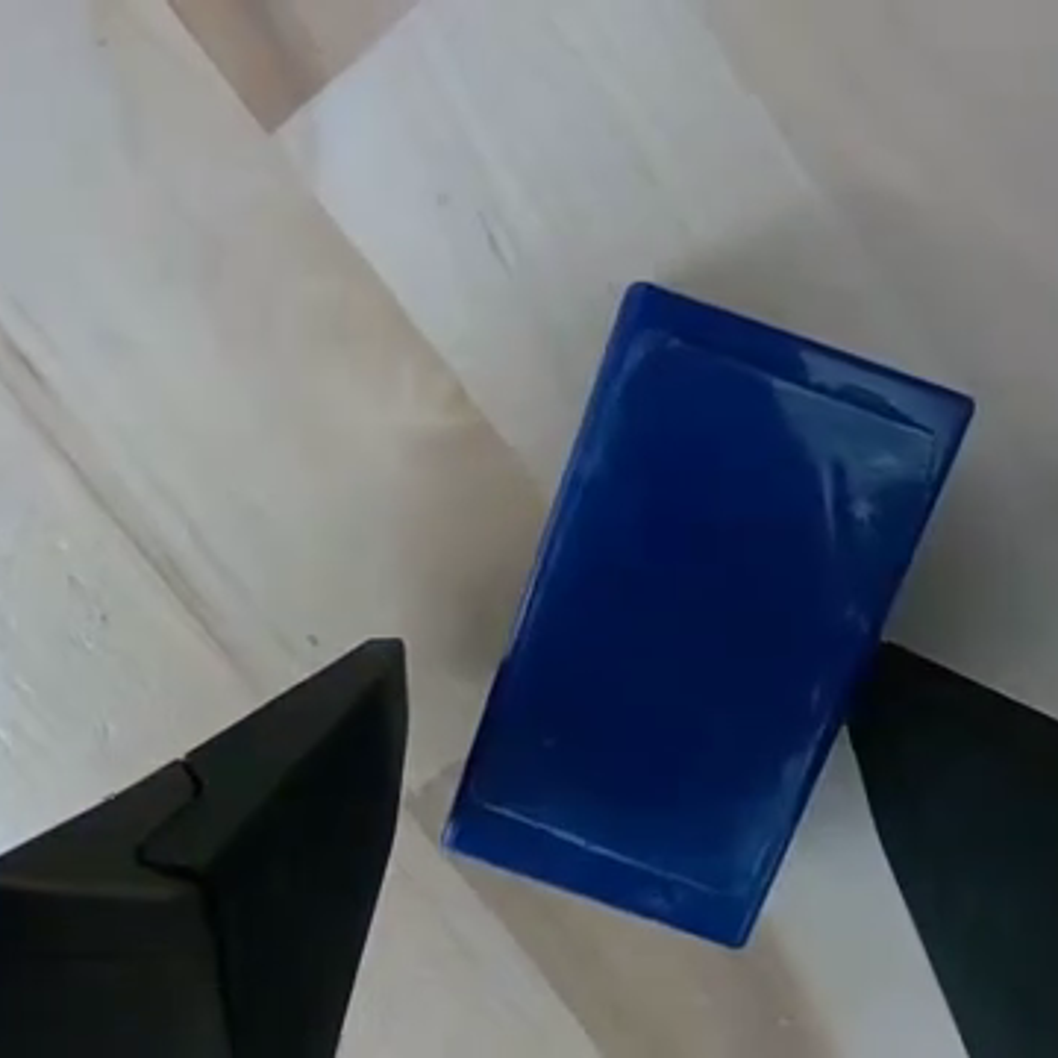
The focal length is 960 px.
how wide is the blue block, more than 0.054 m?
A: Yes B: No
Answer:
B
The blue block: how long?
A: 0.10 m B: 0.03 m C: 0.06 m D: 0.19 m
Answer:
C
